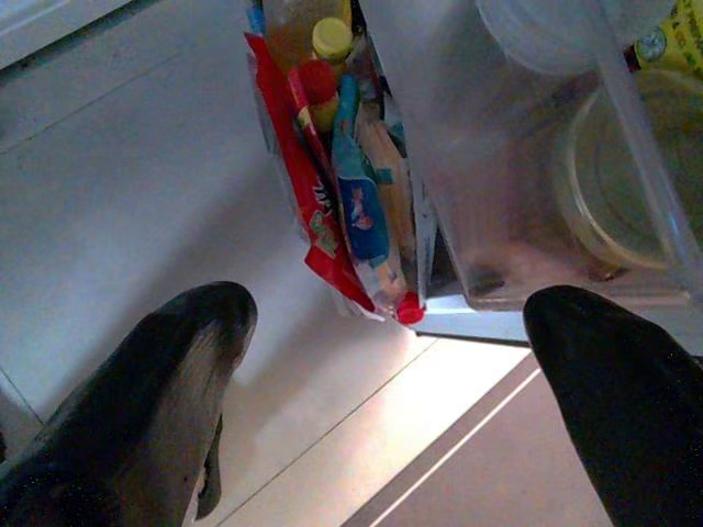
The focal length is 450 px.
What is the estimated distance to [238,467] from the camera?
76.8 centimetres

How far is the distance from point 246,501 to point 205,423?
2.642 feet

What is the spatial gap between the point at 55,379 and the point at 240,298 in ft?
2.602

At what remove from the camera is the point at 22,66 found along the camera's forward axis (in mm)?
734

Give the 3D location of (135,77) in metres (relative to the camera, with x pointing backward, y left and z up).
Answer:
(-0.761, 0.371, 0.311)

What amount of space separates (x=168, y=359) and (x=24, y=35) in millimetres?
824

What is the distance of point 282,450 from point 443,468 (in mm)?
306

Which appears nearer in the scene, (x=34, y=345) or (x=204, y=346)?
(x=204, y=346)

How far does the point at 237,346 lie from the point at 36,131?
84.1cm

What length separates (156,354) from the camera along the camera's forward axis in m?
0.068

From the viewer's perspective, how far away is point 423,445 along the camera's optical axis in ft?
2.691

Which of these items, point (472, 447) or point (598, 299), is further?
point (472, 447)

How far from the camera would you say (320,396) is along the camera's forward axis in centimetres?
79.8

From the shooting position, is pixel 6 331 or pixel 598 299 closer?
pixel 598 299

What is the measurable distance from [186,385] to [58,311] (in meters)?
0.797

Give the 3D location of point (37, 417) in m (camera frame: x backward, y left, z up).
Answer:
(-0.708, 0.501, -0.254)

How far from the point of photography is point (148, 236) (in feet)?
2.472

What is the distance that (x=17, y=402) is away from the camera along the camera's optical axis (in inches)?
27.55

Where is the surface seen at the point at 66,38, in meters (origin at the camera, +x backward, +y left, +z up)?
(-0.748, 0.481, 0.370)

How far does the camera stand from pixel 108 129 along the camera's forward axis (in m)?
0.749

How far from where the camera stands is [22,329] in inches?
28.09
